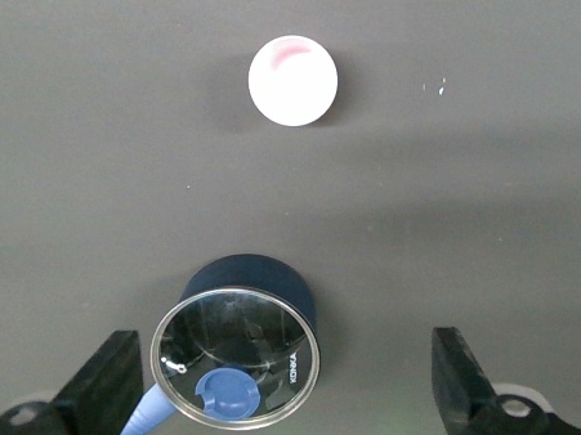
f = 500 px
In the camera image, is the cup up or down from the saucepan?
Up.
Say left or right: where is the gripper relative to the saucepan in the picture?
Right.
